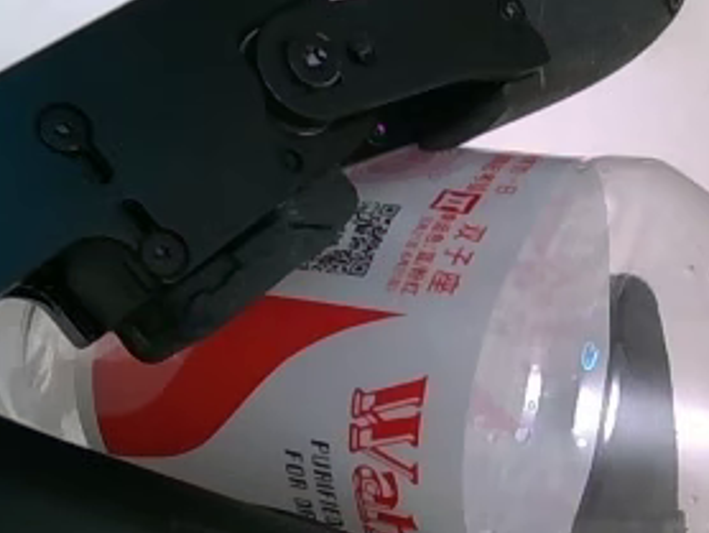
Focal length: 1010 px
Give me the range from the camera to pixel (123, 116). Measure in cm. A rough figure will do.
8 centimetres
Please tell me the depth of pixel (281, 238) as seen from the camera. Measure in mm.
88 millimetres
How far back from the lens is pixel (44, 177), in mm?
77 millimetres
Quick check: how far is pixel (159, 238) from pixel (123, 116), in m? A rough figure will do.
0.01 metres
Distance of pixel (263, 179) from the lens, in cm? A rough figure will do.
9 centimetres
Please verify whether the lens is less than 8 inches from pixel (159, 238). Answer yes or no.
Yes
